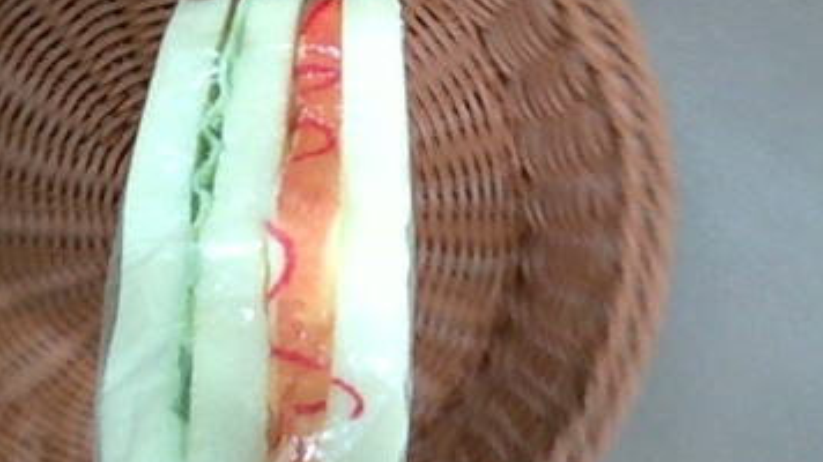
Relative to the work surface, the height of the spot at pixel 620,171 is 55 millimetres.
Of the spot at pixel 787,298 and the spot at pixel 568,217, the spot at pixel 568,217 is higher.
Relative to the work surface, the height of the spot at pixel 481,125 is 16 millimetres.
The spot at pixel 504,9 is 29 millimetres above the work surface.
